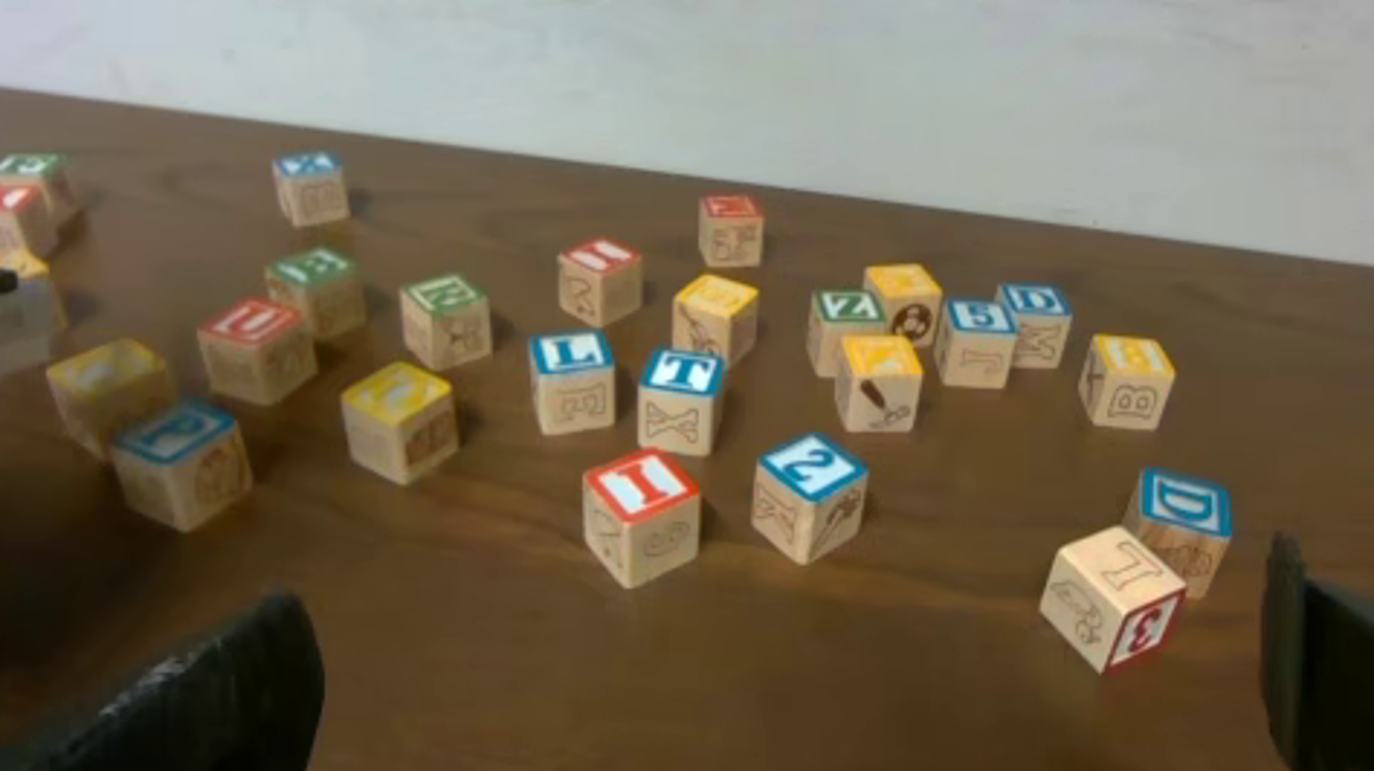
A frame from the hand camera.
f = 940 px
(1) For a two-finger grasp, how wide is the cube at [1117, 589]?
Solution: 4.4 cm
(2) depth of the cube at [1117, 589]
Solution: 29.7 cm
